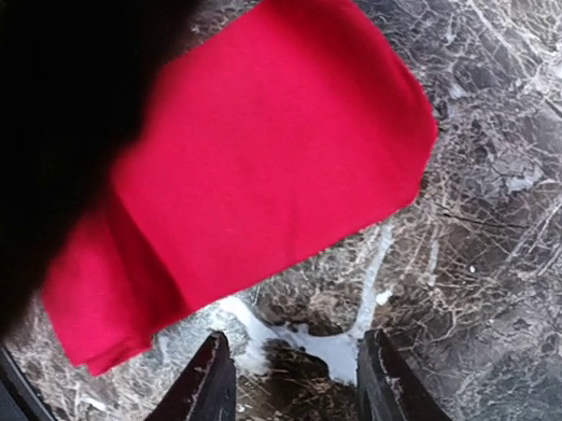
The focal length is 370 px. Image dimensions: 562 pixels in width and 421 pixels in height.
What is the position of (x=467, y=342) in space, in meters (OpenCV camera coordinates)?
(0.059, 0.043, 0.102)

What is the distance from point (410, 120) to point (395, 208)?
25mm

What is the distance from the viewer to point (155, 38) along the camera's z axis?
0.359 ft

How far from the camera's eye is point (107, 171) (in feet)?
0.360

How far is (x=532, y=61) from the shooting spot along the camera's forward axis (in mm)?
95

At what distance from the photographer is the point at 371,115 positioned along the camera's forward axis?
0.325 ft

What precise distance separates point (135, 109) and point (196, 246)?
0.049m

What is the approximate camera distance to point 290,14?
0.102m

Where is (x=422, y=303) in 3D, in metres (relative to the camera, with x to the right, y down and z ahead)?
(0.042, 0.028, 0.103)

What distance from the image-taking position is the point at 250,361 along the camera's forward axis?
0.110 m

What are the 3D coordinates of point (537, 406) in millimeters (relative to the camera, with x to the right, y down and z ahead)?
(92, 73, 99)

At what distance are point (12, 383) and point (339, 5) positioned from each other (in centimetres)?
20.0

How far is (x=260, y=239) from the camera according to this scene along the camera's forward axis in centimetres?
10.7

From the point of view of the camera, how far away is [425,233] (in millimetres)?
102

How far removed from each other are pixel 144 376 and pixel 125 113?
90 mm

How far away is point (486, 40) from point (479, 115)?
0.086 feet

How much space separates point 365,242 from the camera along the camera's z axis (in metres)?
0.105
